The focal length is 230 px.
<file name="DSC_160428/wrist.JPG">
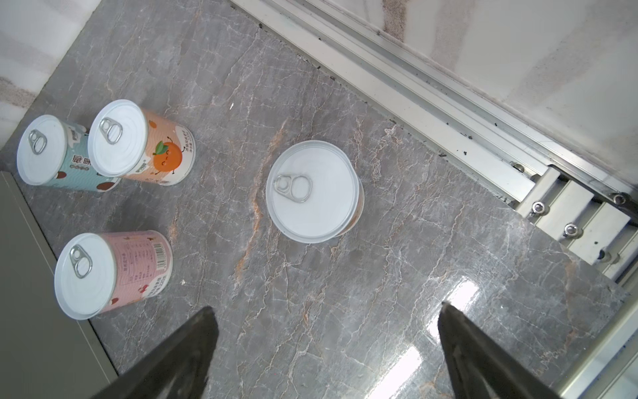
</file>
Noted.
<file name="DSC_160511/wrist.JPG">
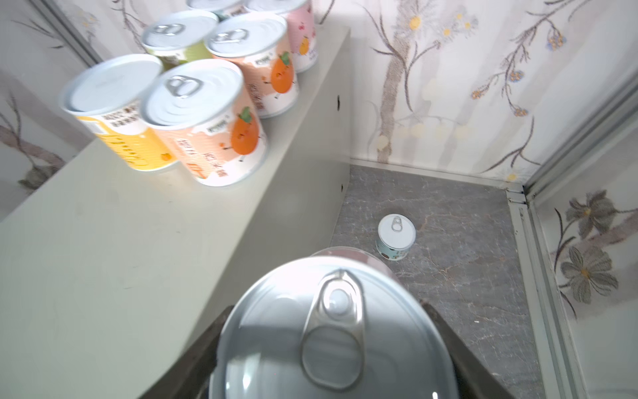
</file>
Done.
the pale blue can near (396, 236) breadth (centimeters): 7.4
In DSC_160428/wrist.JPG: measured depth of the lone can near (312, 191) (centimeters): 17.7
